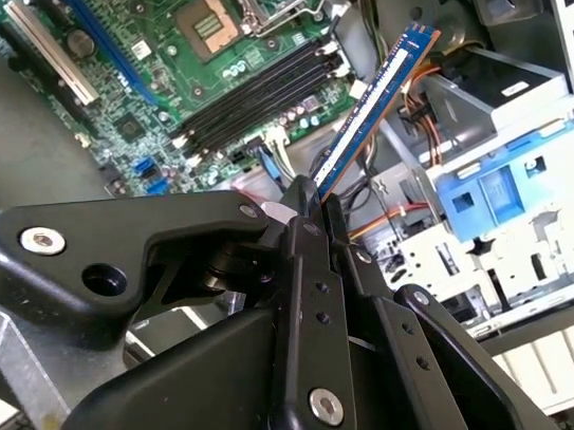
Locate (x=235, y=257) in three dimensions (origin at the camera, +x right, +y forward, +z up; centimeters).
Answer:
(-1.3, 10.6, -1.1)

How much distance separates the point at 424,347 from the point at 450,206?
0.17m

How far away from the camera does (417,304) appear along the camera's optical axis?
109 millimetres

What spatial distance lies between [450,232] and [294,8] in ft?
0.69

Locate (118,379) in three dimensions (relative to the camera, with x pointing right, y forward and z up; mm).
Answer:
(-24, 61, -24)

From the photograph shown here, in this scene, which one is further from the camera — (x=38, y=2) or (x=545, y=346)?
(x=545, y=346)

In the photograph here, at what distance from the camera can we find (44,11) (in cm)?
32.9

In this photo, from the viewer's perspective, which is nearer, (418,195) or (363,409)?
(363,409)

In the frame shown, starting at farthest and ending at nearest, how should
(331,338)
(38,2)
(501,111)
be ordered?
(38,2), (501,111), (331,338)

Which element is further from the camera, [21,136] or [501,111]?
[21,136]

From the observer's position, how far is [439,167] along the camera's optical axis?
0.24 meters

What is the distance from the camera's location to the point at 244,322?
0.08 metres

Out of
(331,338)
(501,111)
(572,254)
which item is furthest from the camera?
(572,254)

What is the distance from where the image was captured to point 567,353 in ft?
1.73

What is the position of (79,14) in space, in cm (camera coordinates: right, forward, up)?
(-16.2, 32.7, 15.7)

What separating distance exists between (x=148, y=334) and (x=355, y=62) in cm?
27.8

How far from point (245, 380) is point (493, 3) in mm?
222

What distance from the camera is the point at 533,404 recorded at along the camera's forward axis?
87 millimetres

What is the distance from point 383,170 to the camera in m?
0.38

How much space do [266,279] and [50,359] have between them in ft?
0.18

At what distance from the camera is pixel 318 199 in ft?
0.50

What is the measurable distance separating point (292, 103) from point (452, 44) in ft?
0.47

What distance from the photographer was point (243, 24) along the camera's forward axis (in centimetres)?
33.8
